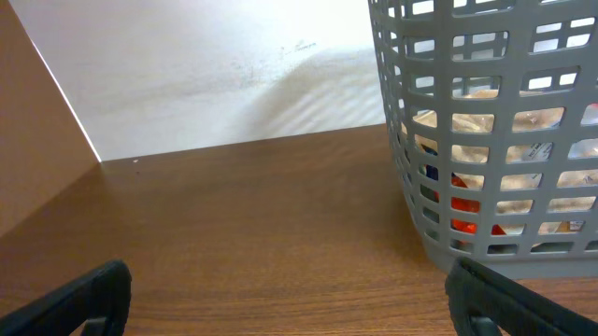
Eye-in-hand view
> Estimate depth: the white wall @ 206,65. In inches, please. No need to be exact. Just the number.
23
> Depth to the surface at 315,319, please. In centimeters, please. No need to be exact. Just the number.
27
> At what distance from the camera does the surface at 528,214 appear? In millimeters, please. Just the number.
209
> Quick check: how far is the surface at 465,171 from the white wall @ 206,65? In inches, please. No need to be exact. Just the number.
20
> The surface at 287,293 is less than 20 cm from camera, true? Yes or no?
No.
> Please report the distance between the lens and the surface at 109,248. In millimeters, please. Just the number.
412
